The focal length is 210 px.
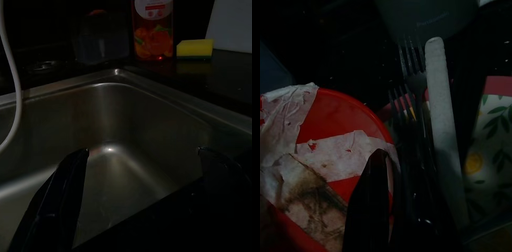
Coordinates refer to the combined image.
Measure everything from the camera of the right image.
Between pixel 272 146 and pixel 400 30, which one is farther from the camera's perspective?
pixel 400 30

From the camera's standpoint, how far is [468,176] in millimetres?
147

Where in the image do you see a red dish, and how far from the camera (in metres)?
(333, 126), 0.142 metres

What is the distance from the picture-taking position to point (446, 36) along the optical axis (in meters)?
0.229

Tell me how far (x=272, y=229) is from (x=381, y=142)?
105 mm

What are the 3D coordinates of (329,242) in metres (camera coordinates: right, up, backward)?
(-0.037, -0.077, -0.138)

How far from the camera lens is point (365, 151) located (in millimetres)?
135

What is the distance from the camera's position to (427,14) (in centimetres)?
21.3

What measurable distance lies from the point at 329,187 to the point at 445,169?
81 mm

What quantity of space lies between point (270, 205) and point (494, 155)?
0.535 feet

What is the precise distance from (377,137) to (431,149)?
0.149 feet

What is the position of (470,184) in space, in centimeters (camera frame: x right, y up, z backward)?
(5.6, -3.9, -14.4)

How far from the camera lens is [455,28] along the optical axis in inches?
8.87

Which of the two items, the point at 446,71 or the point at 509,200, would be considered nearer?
the point at 509,200

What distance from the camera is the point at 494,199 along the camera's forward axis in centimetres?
13.4

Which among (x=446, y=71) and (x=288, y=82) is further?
(x=288, y=82)

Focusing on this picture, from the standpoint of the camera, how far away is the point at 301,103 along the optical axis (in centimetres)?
12.9

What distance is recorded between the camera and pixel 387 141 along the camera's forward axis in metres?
0.106
